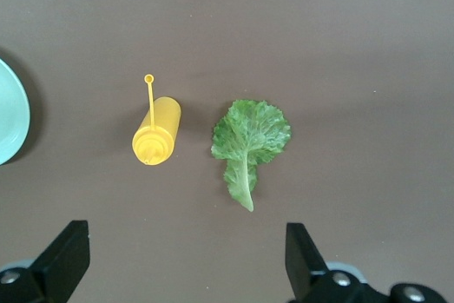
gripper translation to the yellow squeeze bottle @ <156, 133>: Left: 5 centimetres, up: 1 centimetre, forward: 21 centimetres.
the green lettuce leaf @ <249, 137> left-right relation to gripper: Right.
